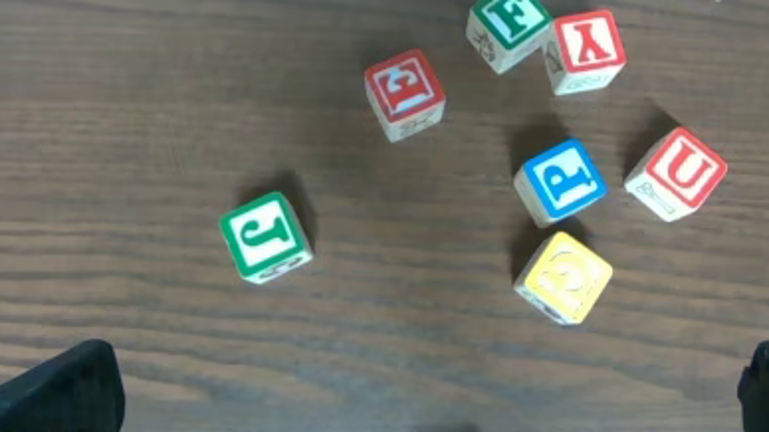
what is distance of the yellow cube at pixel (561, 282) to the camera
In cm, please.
28.3
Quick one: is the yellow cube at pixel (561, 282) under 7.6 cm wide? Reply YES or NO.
YES
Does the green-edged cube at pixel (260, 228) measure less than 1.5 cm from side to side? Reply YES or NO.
NO
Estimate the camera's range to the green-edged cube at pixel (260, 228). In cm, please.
28.4
